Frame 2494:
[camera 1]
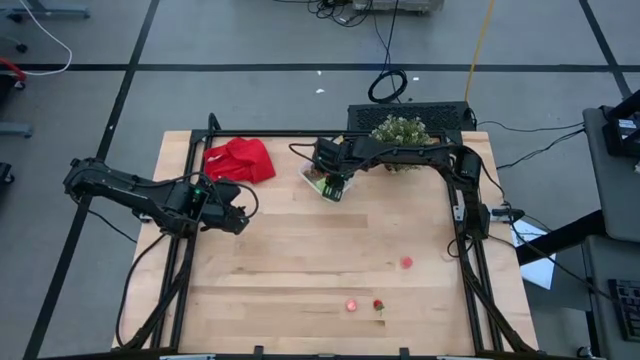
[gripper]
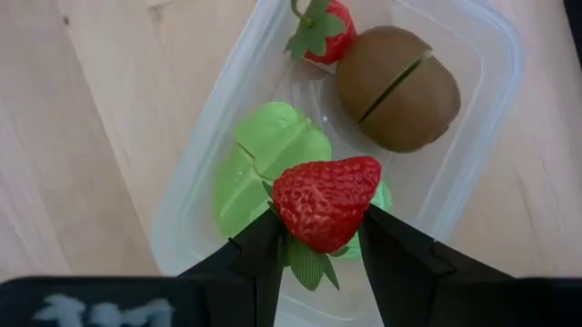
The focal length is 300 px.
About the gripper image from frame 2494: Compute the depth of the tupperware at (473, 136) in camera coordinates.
19.0 cm or so.
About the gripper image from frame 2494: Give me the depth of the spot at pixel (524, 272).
I'd estimate 19.6 cm.
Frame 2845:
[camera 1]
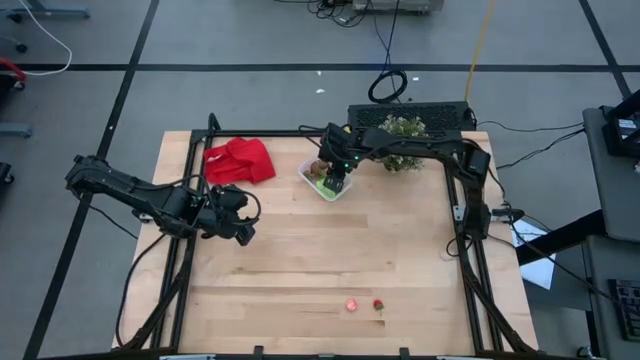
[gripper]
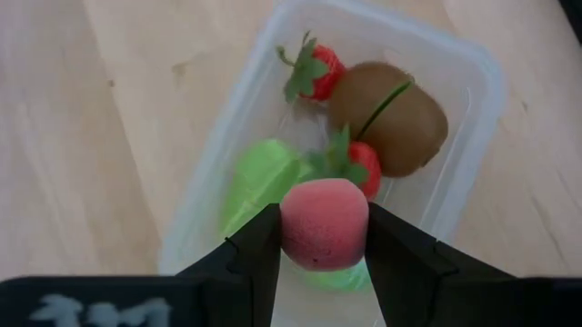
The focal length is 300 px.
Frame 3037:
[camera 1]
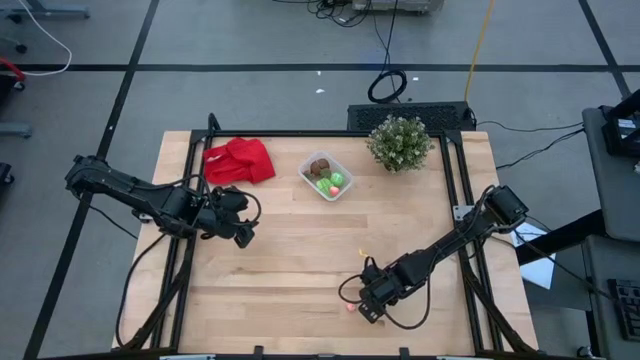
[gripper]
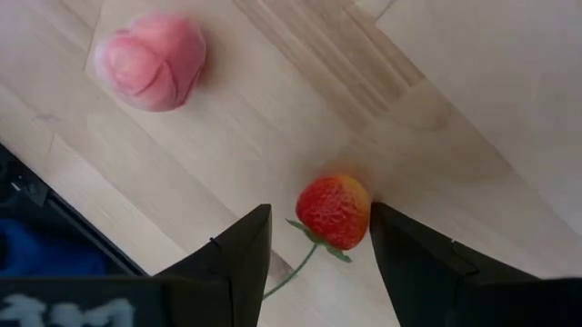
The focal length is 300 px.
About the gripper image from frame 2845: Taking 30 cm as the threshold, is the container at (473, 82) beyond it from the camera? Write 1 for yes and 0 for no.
0
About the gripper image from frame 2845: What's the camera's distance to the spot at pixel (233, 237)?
It's 7.6 cm away.
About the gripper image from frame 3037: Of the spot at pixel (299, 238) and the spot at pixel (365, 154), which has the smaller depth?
Should be the spot at pixel (365, 154).
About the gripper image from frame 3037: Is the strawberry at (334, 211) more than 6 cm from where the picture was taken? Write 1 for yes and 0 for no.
1
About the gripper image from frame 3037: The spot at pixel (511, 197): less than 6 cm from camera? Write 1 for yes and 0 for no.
0
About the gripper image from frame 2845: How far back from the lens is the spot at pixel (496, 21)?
Approximately 19.1 cm.
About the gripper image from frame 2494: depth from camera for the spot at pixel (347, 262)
Roughly 18.5 cm.
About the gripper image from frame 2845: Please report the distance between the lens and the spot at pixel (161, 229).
I'd say 20.0 cm.
